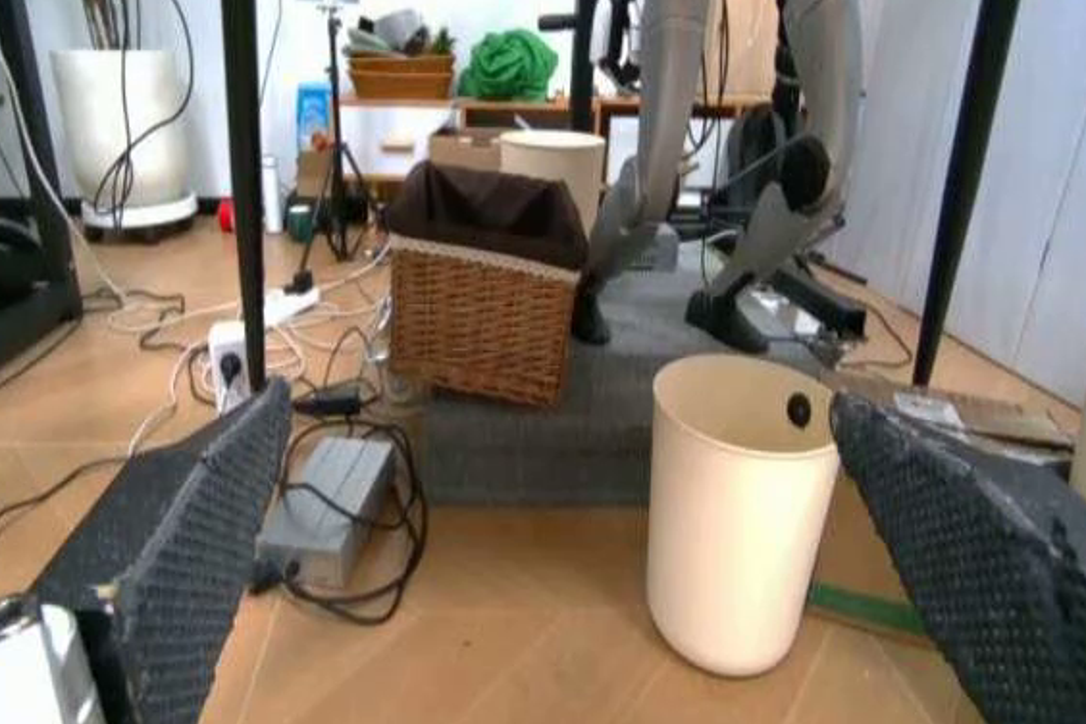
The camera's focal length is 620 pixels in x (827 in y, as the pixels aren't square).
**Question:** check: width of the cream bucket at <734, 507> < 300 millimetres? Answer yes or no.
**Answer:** yes

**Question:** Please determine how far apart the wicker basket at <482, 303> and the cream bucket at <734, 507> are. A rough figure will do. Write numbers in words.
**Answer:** four hundred eighty-one millimetres

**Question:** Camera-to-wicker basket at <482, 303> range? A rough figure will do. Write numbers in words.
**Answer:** one thousand twelve millimetres

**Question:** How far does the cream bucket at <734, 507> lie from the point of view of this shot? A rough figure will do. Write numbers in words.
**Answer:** six hundred seventy-nine millimetres

